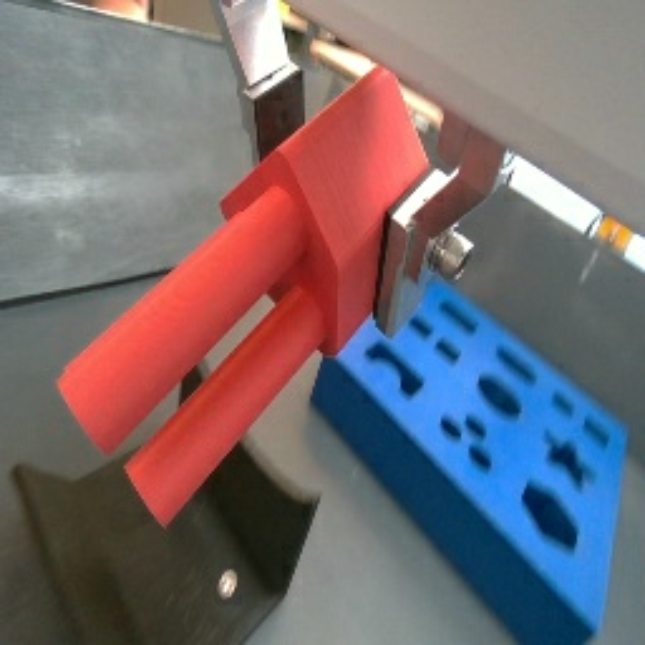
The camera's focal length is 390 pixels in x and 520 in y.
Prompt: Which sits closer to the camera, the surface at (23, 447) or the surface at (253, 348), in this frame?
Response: The surface at (253, 348), by the look of it.

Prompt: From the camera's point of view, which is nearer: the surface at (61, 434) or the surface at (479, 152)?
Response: the surface at (479, 152)

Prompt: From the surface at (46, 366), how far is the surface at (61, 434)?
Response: Around 0.055 metres.

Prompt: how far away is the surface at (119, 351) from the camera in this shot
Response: 0.090 metres or so.

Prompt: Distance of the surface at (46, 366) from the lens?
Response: About 0.296 metres.

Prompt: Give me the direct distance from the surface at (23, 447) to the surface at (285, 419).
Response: roughly 0.184 metres

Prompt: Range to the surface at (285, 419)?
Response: It's 0.337 metres away.

